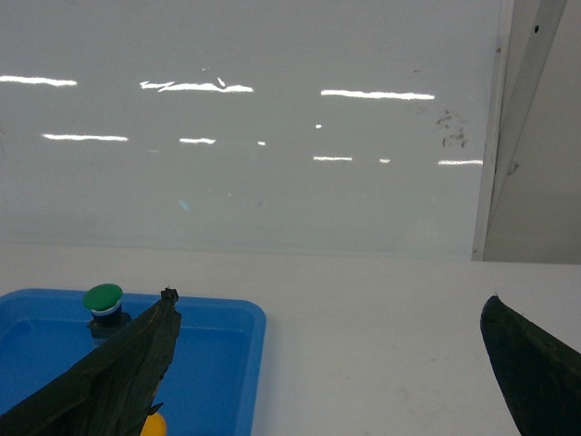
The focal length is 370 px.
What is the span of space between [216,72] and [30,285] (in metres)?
0.401

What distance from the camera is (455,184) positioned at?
593 millimetres

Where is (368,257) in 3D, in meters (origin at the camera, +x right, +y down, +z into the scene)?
(0.126, 0.065, 0.599)

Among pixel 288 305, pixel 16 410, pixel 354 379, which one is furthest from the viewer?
pixel 288 305

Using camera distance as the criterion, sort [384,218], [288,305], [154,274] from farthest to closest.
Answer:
[384,218] → [154,274] → [288,305]

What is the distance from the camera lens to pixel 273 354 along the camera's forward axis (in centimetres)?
41.1

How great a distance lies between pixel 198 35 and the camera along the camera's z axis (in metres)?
0.554

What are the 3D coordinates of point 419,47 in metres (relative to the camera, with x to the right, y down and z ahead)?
(0.192, -0.253, 0.554)

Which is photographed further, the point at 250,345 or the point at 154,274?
the point at 154,274

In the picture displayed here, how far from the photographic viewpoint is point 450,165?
1.930 ft

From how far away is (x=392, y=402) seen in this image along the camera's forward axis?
1.198ft

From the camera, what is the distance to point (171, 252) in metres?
0.598

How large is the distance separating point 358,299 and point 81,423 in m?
0.467

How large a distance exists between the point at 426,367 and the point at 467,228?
290 mm

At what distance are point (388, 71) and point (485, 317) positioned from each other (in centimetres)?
53.4

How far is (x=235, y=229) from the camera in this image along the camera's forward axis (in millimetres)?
614

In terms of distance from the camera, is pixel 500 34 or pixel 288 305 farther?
pixel 500 34

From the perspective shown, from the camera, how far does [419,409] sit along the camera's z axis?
35.8 centimetres

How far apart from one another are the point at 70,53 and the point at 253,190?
33.7 centimetres

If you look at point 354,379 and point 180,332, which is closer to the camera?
point 354,379

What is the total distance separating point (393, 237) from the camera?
2.010 ft

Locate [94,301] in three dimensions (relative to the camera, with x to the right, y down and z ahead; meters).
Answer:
(-0.195, 0.084, 0.371)

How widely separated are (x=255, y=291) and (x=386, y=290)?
0.184 meters
